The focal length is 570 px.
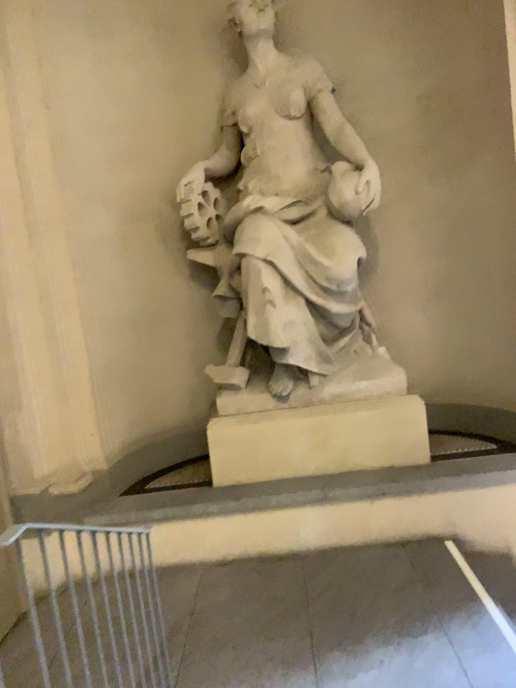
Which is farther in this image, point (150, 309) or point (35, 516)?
point (150, 309)

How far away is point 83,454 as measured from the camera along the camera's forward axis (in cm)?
418

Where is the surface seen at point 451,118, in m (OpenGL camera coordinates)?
(1.44, 1.68, -4.31)

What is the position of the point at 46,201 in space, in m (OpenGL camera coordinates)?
(-1.48, 0.98, -3.99)

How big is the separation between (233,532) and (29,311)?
2.07 meters

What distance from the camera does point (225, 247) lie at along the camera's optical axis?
4.47m

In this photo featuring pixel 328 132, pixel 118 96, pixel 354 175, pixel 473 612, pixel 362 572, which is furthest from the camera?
pixel 118 96

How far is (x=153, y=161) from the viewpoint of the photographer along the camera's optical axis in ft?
16.0

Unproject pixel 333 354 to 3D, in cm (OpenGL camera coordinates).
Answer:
(56, -10, -433)

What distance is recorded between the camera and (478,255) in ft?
14.6

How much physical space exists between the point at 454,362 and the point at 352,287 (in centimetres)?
133

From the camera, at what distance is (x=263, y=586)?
12.0 ft

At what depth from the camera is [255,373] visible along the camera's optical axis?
4367 mm

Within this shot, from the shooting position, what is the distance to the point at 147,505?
3988 mm

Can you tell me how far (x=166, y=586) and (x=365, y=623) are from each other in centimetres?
133

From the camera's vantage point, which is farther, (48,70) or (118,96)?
(118,96)

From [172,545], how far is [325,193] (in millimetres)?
2739

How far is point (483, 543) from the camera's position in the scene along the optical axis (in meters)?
4.00

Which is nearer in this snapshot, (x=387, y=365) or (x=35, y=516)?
(x=35, y=516)

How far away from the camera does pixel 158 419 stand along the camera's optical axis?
4.86m

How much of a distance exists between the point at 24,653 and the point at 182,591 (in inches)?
37.9

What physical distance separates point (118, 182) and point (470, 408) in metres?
3.39

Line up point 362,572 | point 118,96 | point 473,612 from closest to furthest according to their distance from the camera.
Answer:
point 473,612
point 362,572
point 118,96
